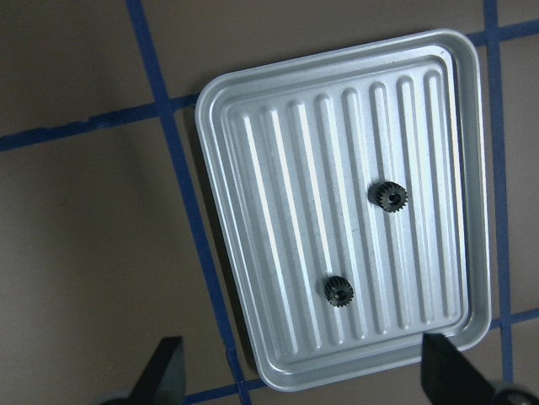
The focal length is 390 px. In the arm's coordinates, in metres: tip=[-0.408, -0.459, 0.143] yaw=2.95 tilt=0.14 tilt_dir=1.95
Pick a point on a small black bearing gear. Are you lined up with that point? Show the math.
Small black bearing gear: pixel (338, 290)
Spot straight below the gripper: (272, 239)
Error right in the picture: about 0.050 m
Error up in the picture: about -0.041 m
Picture right, in the arm's axes = (cos(yaw), sin(yaw)) = (cos(2.95), sin(2.95)) = (-0.982, 0.190)
Picture up, in the arm's axes = (-sin(yaw), cos(yaw)) = (-0.190, -0.982)
Move = error right * picture right + error up * picture up = 0.050 * (-0.982, 0.190) + (-0.041) * (-0.190, -0.982) = (-0.041, 0.050) m
New position = tip + move = (-0.408, -0.459) + (-0.041, 0.050) = (-0.449, -0.409) m
Distance to move = sqrt((-0.041)^2 + 0.050^2) = 0.065 m
Lined up (within 0.02 m)? 0.065 >= 0.02, so no
